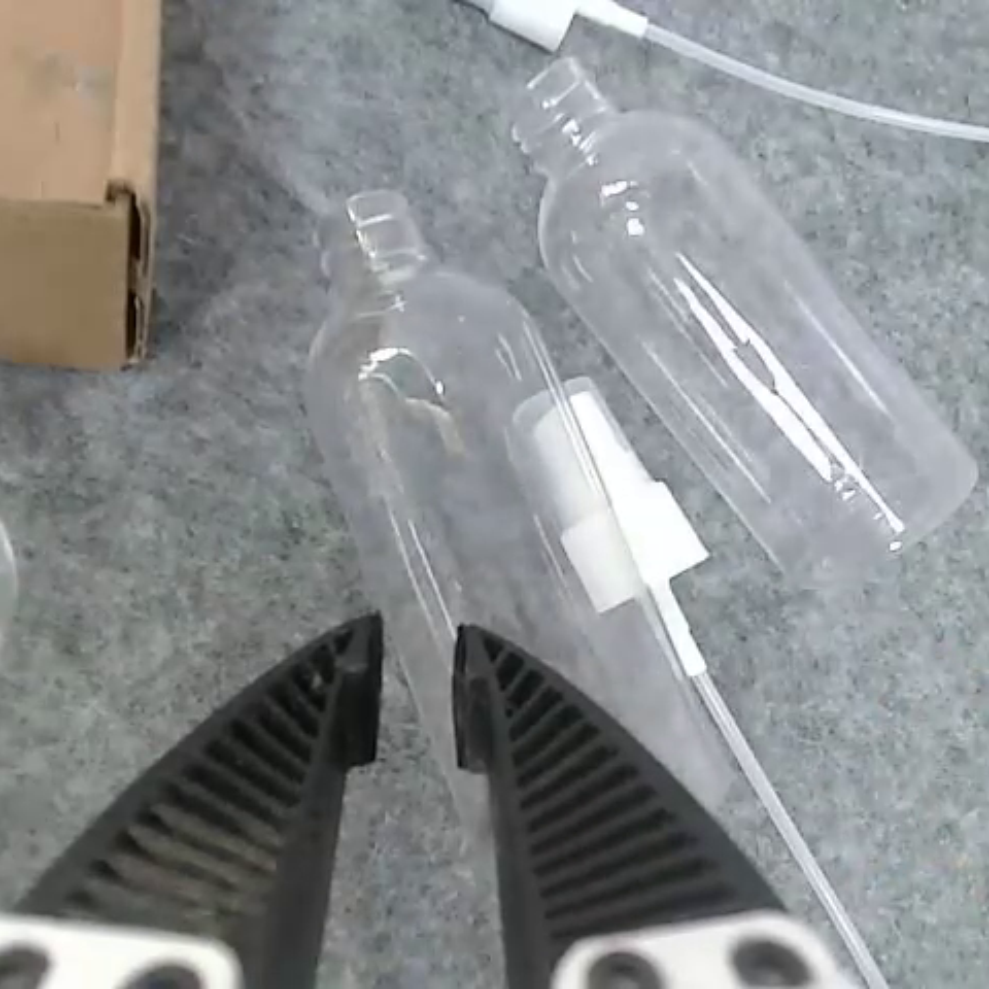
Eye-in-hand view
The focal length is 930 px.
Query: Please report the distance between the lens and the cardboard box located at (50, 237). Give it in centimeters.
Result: 12.2 cm
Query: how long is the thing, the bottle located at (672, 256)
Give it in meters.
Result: 0.131 m
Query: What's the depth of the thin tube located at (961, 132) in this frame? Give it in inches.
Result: 9.7 in
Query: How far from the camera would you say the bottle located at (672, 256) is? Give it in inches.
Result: 8.1 in
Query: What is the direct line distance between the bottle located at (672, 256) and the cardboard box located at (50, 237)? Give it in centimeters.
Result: 13.0 cm
